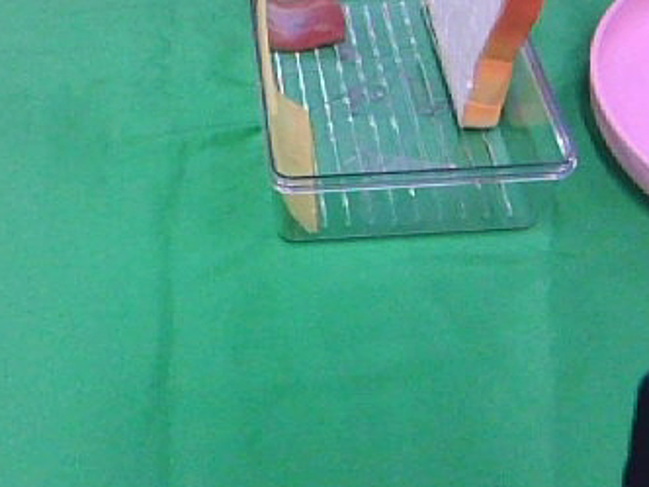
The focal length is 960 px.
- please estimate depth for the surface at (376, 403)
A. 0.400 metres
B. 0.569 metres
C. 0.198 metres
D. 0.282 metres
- A
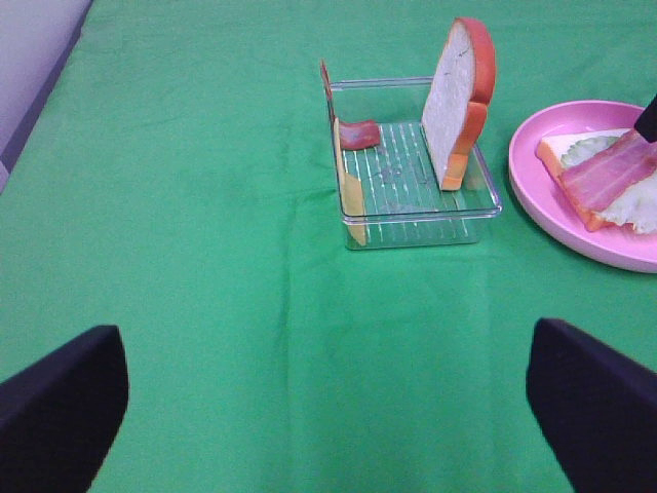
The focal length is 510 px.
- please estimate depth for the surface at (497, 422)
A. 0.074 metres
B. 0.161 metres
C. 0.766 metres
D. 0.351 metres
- D
